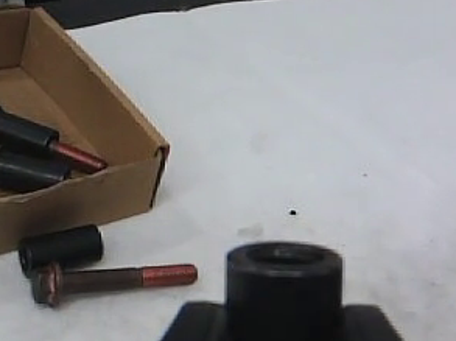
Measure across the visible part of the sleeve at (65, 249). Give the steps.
Actual span ≈ 3.6 cm
Edge pixels: (19, 259), (101, 242)
Span in pixels = √((101 - 19)² + (259 - 242)²) = 84 px
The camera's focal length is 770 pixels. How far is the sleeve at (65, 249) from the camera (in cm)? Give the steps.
Distance from the camera = focal length · actual span / span in pixels = 770 · 3.6 / 84 = 33.0 cm
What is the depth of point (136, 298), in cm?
35.0
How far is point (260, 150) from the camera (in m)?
0.470
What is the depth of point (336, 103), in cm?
54.0
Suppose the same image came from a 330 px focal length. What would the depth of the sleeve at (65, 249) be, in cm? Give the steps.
Distance from the camera = focal length · actual span / span in pixels = 330 · 3.6 / 84 = 14.1 cm
